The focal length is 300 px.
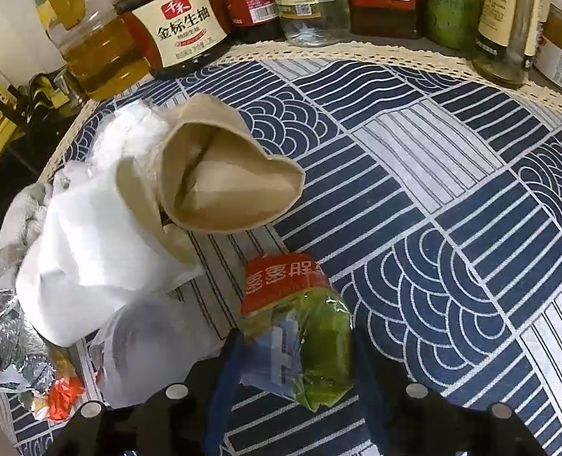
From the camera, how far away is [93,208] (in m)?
0.093

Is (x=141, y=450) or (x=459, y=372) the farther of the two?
(x=459, y=372)

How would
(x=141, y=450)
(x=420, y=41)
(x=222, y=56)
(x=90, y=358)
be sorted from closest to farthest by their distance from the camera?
1. (x=141, y=450)
2. (x=90, y=358)
3. (x=420, y=41)
4. (x=222, y=56)

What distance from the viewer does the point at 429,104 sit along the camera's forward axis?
0.582ft

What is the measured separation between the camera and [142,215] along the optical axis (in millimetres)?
103

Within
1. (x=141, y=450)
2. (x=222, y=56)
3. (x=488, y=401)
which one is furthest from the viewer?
(x=222, y=56)

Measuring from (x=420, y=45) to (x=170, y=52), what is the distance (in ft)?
0.771

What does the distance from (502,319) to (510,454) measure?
8.8 centimetres

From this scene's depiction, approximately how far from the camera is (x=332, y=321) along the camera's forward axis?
0.107 metres

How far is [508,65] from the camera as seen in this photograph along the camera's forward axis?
156 millimetres

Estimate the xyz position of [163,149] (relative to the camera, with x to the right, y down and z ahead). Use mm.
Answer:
(-44, -30, 102)

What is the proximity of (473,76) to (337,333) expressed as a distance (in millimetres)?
234

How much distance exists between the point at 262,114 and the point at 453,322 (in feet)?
0.590

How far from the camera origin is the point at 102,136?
125 mm

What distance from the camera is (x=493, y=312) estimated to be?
0.110 meters

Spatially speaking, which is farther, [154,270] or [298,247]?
[298,247]

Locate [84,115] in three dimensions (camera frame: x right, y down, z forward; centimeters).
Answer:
(-25.3, -15.4, 30.2)

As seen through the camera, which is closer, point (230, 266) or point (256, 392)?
point (256, 392)

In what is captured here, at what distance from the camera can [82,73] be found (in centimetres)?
26.9

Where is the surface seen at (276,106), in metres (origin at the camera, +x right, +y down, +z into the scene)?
(-0.004, -0.090, 0.206)

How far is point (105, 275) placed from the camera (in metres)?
0.101

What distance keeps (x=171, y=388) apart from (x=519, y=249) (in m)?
0.170
